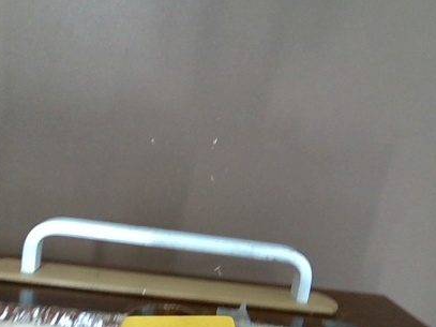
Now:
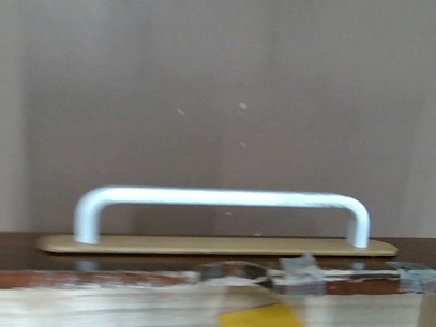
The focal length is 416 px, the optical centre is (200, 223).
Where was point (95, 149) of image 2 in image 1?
[65, 168]
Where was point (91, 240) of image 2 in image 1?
[34, 271]
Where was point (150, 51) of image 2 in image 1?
[128, 80]
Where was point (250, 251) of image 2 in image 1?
[190, 296]
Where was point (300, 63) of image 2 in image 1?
[275, 106]
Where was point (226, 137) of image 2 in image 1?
[196, 170]
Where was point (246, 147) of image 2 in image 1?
[215, 181]
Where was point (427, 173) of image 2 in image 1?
[392, 224]
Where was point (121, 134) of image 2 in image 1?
[92, 156]
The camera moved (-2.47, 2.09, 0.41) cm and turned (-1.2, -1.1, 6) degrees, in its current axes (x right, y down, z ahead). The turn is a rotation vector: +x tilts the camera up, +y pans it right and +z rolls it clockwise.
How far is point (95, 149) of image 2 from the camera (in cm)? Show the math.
In image 1: (65, 168)
Lens distortion: small
Corrected for the turn = (65, 168) rotated by (1.2, 1.1, -6) degrees = (68, 173)
Disparity in x = 68 − 95 = -27 px
Pixels from centre = 68 − 200 = -132 px
Depth = (focal length × move right − pixels from centre × move ahead) ÷ disparity = (416 × (-2.47) − (-132) × 0.41) ÷ (-27) = (-1027.52 − (-54.12)) ÷ (-27) = -973.4 ÷ (-27) = 36.1 cm
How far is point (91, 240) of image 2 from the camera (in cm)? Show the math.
In image 1: (34, 271)
Lens distortion: small
Corrected for the turn = (34, 271) rotated by (1.2, 1.1, -6) degrees = (49, 278)
Disparity in x = 49 − 91 = -42 px
Pixels from centre = 49 − 200 = -151 px
Depth = (focal length × move right − pixels from centre × move ahead) ÷ disparity = (416 × (-2.47) − (-151) × 0.41) ÷ (-42) = (-1027.52 − (-61.91)) ÷ (-42) = -965.61 ÷ (-42) = 23.0 cm
